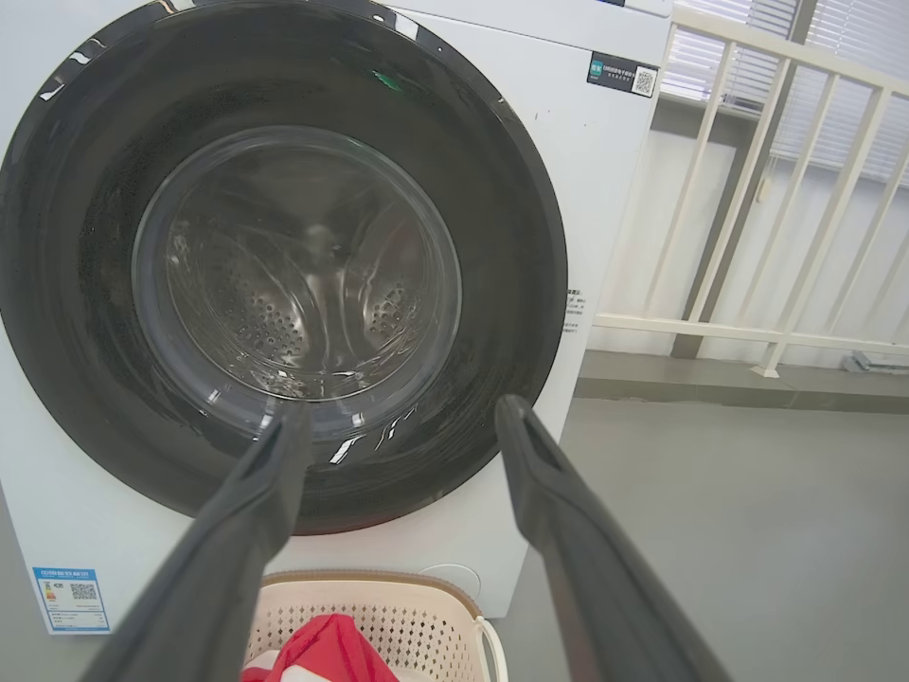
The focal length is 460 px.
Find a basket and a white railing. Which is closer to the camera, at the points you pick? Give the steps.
Basket: pixel (420, 621), depth ≈ 56.1 cm
White railing: pixel (887, 83), depth ≈ 133.3 cm
Compare the depths: 56.1 < 133.3
Closer: basket
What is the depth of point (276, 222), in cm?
44.6
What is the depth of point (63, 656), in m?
0.541
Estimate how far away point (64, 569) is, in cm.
50.8
